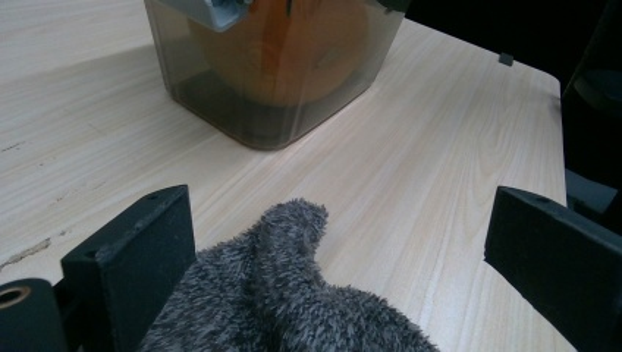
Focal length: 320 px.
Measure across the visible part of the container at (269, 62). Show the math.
Physical size ~ 19.8 cm
Edge pixels: (163, 74), (376, 74)
Apparent size = 376 - 163 = 213 px
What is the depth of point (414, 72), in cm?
40.3
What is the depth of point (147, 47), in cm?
32.1
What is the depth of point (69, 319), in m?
0.05
